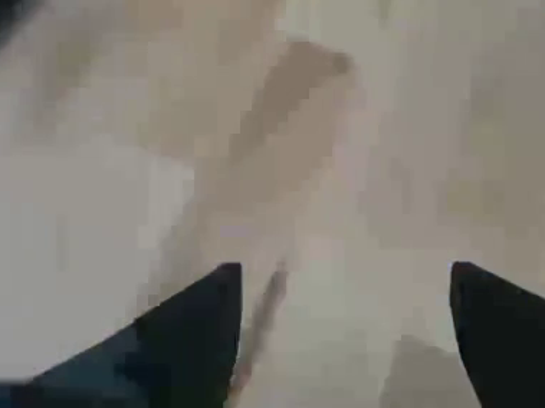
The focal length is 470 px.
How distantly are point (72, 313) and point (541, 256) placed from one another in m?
0.14

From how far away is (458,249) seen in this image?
142mm

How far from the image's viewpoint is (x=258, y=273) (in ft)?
0.46

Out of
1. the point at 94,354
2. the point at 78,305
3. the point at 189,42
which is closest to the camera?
the point at 94,354

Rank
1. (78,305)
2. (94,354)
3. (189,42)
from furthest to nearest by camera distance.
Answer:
(189,42) → (78,305) → (94,354)

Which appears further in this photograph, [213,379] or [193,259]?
[193,259]

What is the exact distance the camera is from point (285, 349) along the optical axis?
131 mm

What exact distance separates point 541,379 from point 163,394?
0.183ft

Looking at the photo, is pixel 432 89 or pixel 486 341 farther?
pixel 432 89

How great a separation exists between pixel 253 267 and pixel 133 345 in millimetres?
74

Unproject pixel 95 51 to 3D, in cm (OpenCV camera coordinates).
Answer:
(-6.3, -5.5, 17.1)

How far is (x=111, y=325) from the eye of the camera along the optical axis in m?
0.13

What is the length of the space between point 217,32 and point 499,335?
0.14 m

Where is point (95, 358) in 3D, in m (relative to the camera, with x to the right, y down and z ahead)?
(-0.024, 0.021, 0.065)

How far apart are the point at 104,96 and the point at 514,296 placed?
0.14 m

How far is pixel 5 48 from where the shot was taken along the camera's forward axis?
171mm

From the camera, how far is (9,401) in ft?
0.12

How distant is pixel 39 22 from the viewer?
0.578 feet

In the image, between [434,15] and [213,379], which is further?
[434,15]

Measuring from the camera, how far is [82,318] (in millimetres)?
129

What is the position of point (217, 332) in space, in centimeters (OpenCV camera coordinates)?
(-0.9, 2.2, 8.1)

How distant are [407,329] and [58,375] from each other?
0.10 metres

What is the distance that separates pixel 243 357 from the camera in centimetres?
13.0
